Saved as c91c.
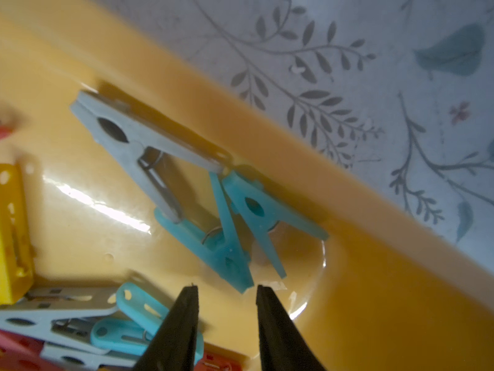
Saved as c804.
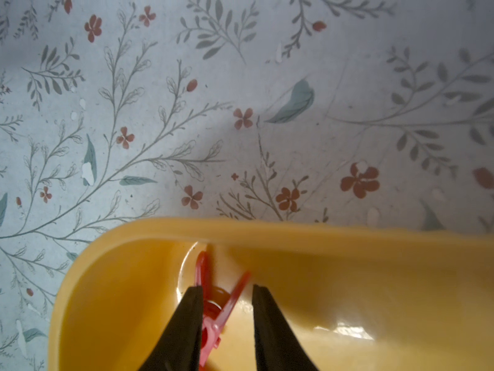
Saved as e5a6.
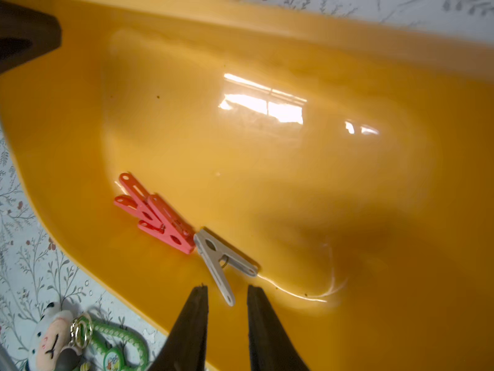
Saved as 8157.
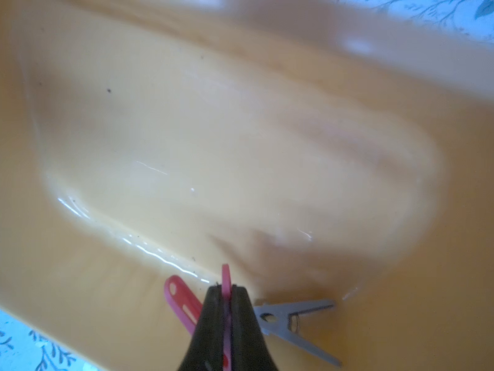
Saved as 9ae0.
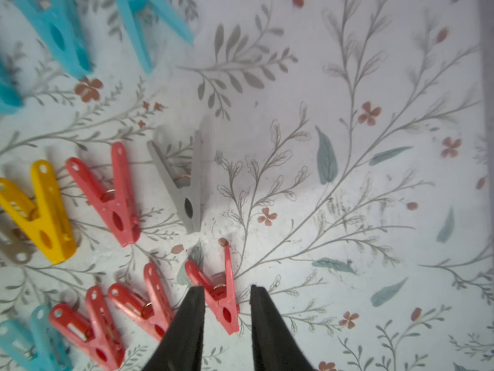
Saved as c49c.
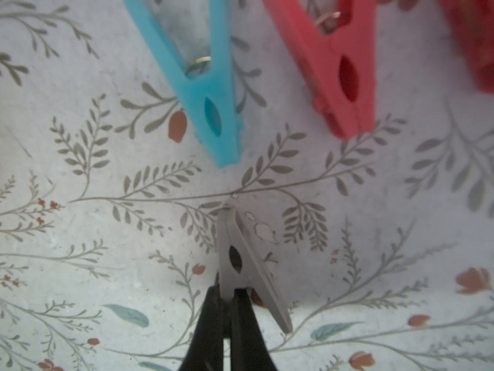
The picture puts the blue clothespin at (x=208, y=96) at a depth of 6 cm.
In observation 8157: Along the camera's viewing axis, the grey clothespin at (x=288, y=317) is 14 cm out.
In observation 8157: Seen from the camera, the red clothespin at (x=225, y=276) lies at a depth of 10 cm.
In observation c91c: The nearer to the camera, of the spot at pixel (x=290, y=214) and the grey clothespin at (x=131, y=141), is the grey clothespin at (x=131, y=141).
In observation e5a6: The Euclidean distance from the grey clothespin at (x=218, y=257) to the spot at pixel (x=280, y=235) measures 5 cm.
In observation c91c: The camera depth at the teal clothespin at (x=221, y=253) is 9 cm.
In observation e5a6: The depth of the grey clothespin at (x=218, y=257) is 16 cm.
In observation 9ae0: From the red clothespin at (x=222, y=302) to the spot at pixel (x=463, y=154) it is 19 cm.
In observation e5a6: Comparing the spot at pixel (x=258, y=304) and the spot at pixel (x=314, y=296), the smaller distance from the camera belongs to the spot at pixel (x=258, y=304).
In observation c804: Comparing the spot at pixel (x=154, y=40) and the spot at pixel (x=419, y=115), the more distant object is the spot at pixel (x=154, y=40).
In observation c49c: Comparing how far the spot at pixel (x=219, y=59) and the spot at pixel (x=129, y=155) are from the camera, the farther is the spot at pixel (x=129, y=155).
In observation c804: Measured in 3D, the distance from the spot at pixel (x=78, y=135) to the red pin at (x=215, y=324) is 16 cm.
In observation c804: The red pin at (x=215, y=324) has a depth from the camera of 12 cm.
